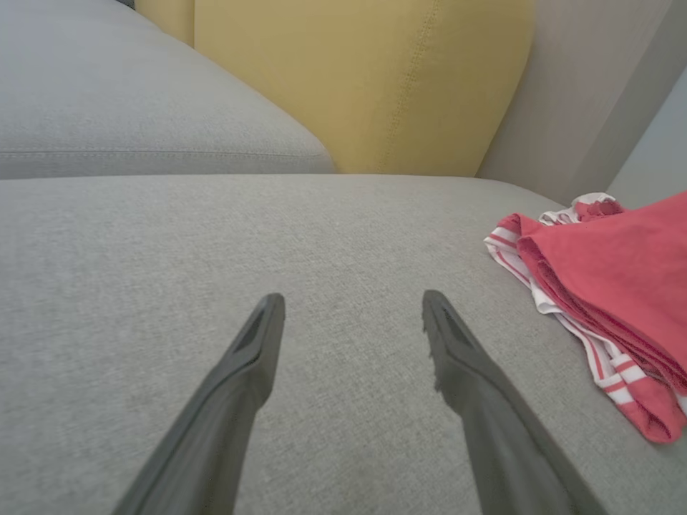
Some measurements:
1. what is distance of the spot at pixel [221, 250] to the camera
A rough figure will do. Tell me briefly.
About 8 inches from the camera.
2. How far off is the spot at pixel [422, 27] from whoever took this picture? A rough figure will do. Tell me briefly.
Estimated at 20 inches.
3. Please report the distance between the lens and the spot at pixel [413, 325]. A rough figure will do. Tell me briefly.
Somewhere near 8 inches.
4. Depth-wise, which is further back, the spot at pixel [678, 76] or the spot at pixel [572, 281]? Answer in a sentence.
The spot at pixel [678, 76] lies farther out.
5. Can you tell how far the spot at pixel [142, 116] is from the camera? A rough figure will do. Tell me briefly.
Roughly 18 inches from the viewpoint.
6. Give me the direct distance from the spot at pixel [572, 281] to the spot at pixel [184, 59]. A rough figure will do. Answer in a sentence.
The distance is about 35 inches.
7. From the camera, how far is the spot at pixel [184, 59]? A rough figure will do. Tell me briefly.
Close to 31 inches.
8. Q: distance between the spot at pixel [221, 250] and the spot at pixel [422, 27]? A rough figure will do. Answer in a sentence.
I get 19 inches.
